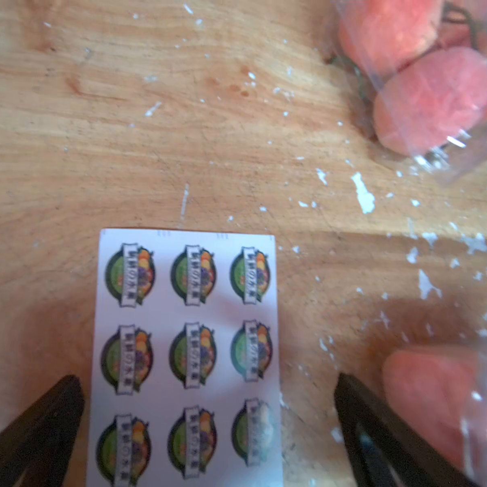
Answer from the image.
Input: What is the two-direction offset between the gripper axis and the sticker sheet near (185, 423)?
Output: left: 0.3 inches, down: 0.7 inches
